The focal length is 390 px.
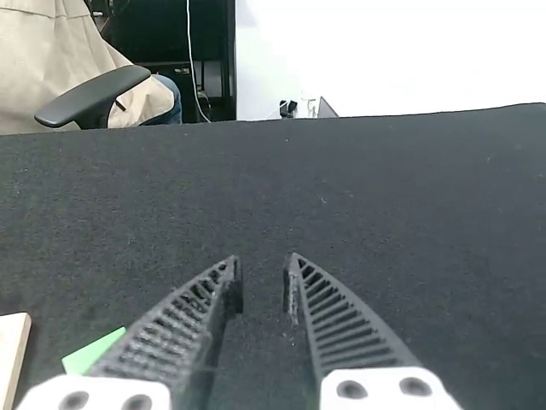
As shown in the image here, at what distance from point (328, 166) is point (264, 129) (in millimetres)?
91

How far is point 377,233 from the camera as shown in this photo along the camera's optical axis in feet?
0.976

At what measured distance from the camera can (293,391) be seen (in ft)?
0.675

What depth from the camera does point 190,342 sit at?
8.8 cm

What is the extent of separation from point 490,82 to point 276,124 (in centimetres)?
57.9

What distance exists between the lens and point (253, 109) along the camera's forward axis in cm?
134.2

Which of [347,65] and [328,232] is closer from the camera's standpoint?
[328,232]

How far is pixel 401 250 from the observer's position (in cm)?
28.5

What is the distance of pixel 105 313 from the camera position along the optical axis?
241mm

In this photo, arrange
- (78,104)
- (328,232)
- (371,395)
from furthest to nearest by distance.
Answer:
1. (78,104)
2. (328,232)
3. (371,395)

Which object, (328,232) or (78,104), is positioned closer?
(328,232)

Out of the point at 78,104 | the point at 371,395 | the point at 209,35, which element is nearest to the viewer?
the point at 371,395

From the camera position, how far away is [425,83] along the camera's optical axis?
89.1 cm

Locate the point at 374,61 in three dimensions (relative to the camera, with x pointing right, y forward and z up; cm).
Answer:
(26.6, 97.2, 34.6)

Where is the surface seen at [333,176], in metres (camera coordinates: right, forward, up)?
(0.060, 0.354, 0.021)

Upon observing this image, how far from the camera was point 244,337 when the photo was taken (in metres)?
0.229

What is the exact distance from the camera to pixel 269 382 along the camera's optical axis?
20.9 cm

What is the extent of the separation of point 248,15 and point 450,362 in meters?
1.147

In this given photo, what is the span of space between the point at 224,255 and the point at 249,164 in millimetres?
116

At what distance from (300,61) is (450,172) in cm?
89.5

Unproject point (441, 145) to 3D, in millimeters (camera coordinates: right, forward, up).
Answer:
(177, 399, 56)

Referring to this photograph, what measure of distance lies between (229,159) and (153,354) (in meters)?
0.297

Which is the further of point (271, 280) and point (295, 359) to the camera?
point (271, 280)
